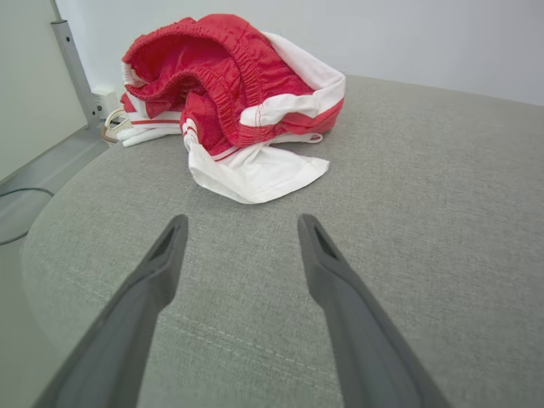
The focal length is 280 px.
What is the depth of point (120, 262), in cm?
20.3
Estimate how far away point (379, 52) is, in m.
0.555
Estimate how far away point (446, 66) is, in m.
0.522
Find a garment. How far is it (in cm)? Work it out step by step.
Pixel: (228, 86)
Opposite edges: (124, 56), (306, 142)
Span in pixels = √((306 − 124)² + (142 − 56)²) = 201 px
True span ≈ 17.5 cm
Distance = focal length × true span / span in pixels = 280 × 17.5 / 201 = 24.4 cm
